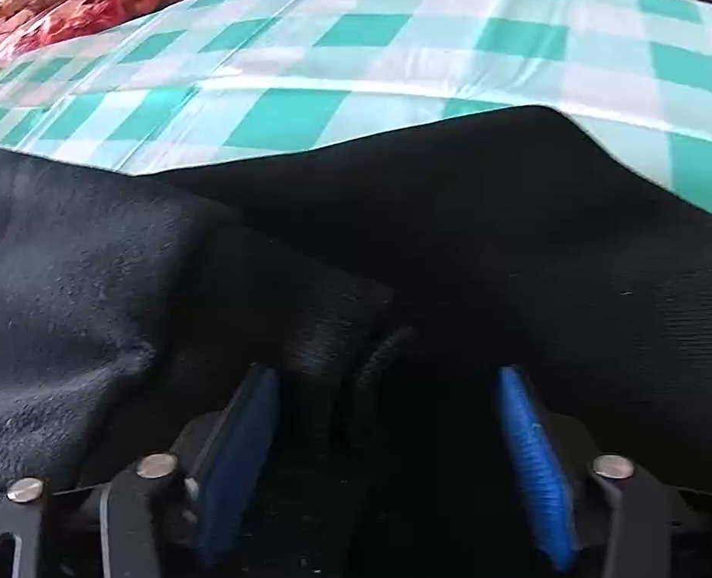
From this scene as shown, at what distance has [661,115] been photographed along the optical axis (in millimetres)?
196

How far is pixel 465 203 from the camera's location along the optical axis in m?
0.15

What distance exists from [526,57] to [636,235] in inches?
6.56

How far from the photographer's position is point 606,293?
122mm

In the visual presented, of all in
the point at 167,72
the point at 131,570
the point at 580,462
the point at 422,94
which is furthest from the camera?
the point at 167,72

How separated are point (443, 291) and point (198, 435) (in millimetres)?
78

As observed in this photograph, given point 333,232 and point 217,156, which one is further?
point 217,156

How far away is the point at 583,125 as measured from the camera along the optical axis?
0.20m

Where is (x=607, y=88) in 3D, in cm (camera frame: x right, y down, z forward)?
(13.6, -10.9, 21.5)

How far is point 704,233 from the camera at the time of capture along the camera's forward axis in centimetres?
12.1

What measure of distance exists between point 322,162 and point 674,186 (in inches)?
5.91

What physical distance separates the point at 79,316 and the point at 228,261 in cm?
5.5

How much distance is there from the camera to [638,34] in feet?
0.81

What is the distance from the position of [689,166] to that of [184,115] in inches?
11.41

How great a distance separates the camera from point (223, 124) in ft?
0.84

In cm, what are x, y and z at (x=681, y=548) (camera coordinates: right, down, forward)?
(5.2, 4.5, 5.6)

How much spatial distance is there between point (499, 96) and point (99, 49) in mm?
496

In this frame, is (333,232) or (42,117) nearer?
(333,232)

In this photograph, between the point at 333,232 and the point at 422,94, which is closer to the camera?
the point at 333,232

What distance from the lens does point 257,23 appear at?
0.35m

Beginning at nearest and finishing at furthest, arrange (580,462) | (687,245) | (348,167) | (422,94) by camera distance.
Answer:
(580,462) → (687,245) → (348,167) → (422,94)

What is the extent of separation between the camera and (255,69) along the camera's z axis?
0.29 metres

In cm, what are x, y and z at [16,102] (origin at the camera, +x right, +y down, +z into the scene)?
(-41.4, -21.1, 42.5)
